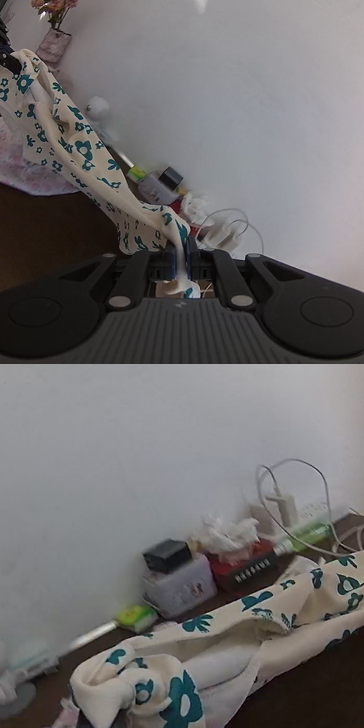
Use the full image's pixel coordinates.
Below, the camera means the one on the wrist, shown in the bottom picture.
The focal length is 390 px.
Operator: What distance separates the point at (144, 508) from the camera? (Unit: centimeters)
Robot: About 62.3 centimeters.
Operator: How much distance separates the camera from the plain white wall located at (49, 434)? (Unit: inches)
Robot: Roughly 21.2 inches.
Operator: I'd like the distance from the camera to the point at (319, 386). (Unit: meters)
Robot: That's 0.739 meters.
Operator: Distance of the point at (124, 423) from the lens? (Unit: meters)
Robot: It's roughly 0.584 meters from the lens.
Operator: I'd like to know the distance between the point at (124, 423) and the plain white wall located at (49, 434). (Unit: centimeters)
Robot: It comes to 11.7 centimeters.
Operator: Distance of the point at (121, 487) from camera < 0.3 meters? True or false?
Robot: false
